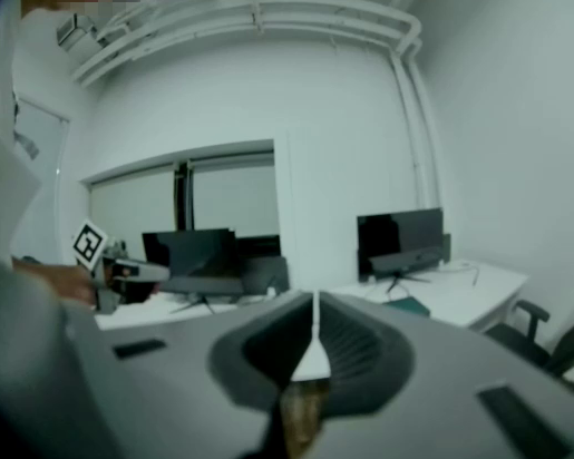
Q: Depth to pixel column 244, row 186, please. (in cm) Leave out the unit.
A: 128.1
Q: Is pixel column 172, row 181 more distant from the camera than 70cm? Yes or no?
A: yes
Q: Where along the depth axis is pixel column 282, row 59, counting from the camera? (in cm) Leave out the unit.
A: 103.4
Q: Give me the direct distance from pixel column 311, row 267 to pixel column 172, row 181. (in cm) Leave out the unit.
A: 130.9
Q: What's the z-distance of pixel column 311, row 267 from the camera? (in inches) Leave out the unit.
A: 44.3
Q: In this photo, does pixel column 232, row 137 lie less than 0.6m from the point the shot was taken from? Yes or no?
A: no
